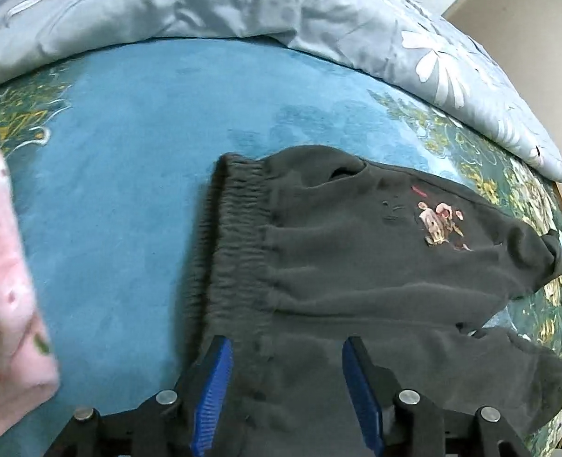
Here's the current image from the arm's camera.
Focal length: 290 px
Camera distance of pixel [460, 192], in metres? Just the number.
0.357
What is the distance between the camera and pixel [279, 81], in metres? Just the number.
0.345
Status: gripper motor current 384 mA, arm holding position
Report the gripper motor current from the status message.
The gripper motor current is 384 mA.
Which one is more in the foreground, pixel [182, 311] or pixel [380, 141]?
pixel [182, 311]
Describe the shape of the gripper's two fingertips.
Tapered, pointed wedges
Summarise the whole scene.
A dark grey garment lies on a blue sheet with floral patterns, with a pale blue-grey cover along the top and a fuzzy pink fabric at the left edge. The two black fingers of a gripper, with blue inner faces, reach in from the bottom of the view.
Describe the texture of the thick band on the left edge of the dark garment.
It is gathered into many small, ribbed wrinkles like an elastic waistband.
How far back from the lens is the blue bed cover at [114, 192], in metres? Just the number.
0.222
